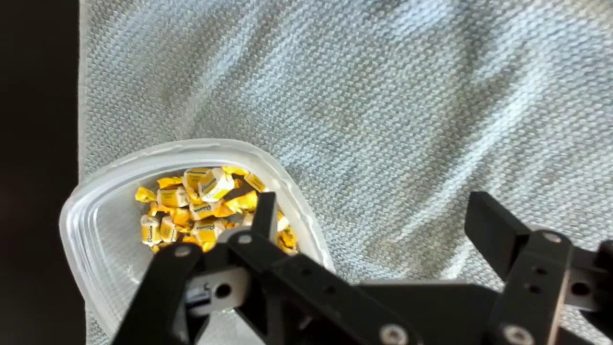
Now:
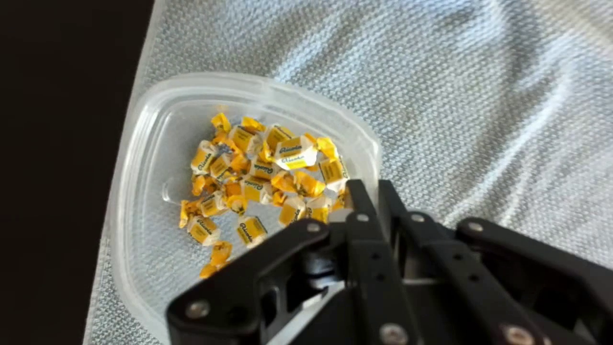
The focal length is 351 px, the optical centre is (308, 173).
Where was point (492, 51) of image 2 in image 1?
[439, 36]
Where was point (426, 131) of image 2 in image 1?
[369, 135]
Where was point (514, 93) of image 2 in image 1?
[472, 86]
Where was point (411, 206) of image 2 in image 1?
[361, 216]
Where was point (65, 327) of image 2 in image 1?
[68, 316]
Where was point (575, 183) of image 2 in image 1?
[566, 190]
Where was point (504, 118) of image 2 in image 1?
[461, 116]
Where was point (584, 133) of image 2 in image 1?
[574, 130]
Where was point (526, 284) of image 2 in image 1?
on the gripper
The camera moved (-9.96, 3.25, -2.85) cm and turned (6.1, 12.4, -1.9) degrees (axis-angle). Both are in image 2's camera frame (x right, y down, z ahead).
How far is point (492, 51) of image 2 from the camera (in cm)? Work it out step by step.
In image 1: (439, 36)
Lens distortion: small
Corrected for the turn = (439, 36) rotated by (-6.1, -12.4, 1.9) degrees = (358, 86)
Parallax in x = 358 - 492 = -134 px
Pixels from centre = 358 - 308 = 50 px
Depth = (focal length * move right - pixels from centre * move ahead) / parallax = (351 * (-9.96) - 50 * (-2.85)) / (-134) = (-3495.96 - (-142.5)) / (-134) = -3353.46 / (-134) = 25.0 cm
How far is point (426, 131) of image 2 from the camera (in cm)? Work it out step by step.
In image 1: (369, 135)
Lens distortion: small
Corrected for the turn = (369, 135) rotated by (-6.1, -12.4, 1.9) degrees = (293, 174)
Parallax in x = 293 - 426 = -133 px
Pixels from centre = 293 - 308 = -15 px
Depth = (focal length * move right - pixels from centre * move ahead) / parallax = (351 * (-9.96) - (-15) * (-2.85)) / (-133) = (-3495.96 - 42.75) / (-133) = -3538.71 / (-133) = 26.6 cm
